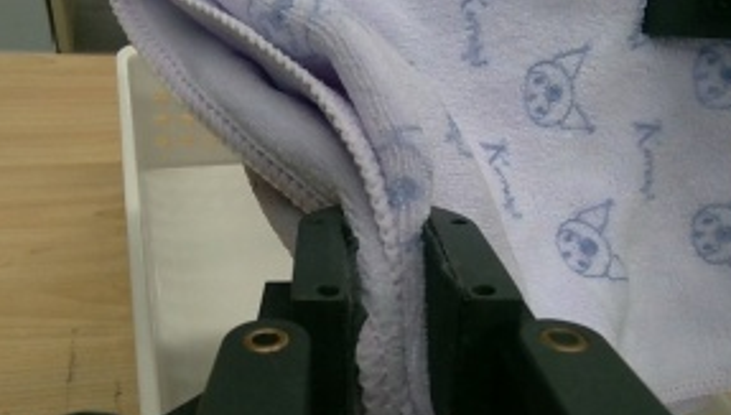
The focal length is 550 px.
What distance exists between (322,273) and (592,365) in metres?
0.04

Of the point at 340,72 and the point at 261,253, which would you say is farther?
the point at 261,253

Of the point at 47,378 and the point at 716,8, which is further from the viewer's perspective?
the point at 47,378

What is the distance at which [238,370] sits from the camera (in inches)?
2.52

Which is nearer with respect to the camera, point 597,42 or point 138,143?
point 597,42

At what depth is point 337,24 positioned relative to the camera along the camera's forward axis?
0.10 metres

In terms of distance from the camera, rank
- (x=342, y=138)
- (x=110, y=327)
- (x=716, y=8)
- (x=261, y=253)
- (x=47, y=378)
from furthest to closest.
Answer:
1. (x=261, y=253)
2. (x=110, y=327)
3. (x=47, y=378)
4. (x=716, y=8)
5. (x=342, y=138)

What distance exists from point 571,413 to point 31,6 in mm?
1456

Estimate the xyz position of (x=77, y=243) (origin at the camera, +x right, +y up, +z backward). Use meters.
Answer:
(-0.161, -0.020, -0.296)

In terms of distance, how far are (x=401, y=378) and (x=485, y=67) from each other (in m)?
0.12

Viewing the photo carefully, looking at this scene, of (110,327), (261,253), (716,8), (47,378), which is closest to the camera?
(716,8)

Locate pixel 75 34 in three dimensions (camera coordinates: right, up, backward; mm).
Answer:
(-800, 477, -1472)

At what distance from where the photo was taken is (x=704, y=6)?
17.8 centimetres

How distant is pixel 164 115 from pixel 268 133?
25.5 cm

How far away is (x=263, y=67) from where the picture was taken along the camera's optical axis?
104mm

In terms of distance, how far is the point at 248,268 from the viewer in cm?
30.9

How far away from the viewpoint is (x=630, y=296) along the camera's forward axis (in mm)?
182

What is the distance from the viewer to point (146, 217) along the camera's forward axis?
315 mm

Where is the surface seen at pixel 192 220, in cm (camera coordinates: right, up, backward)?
(-10.4, -0.8, -32.5)

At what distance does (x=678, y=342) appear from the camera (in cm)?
18.1

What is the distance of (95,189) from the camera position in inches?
12.89

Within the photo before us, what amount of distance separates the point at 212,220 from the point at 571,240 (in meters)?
0.22

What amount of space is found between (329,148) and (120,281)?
0.750ft
